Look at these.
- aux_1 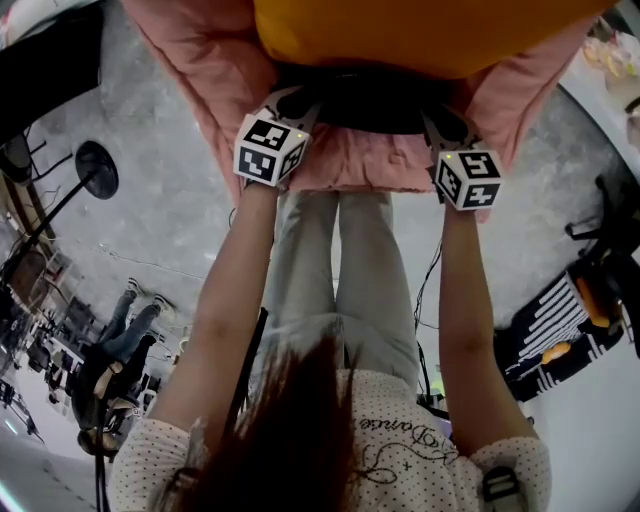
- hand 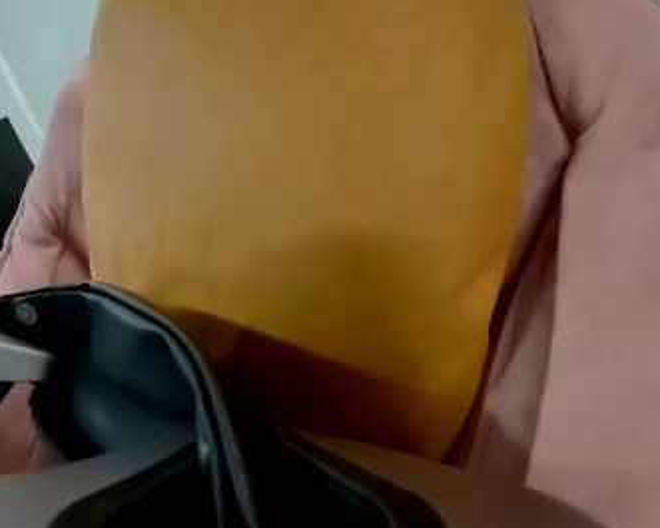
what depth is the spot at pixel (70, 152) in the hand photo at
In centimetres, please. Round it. 28
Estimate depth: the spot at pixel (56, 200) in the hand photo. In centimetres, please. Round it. 27
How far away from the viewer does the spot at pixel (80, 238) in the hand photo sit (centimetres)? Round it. 28
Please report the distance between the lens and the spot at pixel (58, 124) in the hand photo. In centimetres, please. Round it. 29
